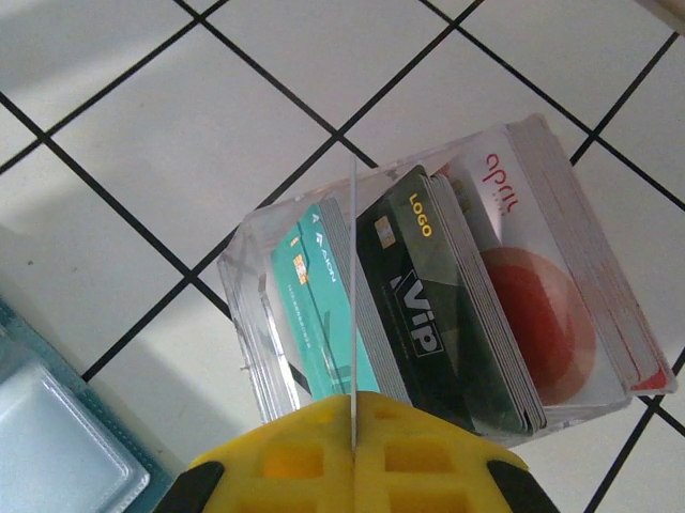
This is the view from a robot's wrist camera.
With pixel x growing to the right, is the gripper's x-coordinate smaller or larger than the white card seen at (535,273)'s in the camera image? Answer: smaller
Should a gripper that must stay clear of the white card seen at (535,273) avoid moving left from the teal card seen at (313,286), as seen by the camera? Answer: no
If the photo were cut vertically halfway between the teal card seen at (313,286) and the black card seen at (428,310), would the teal card seen at (313,286) be on the left or right piece? Answer: left
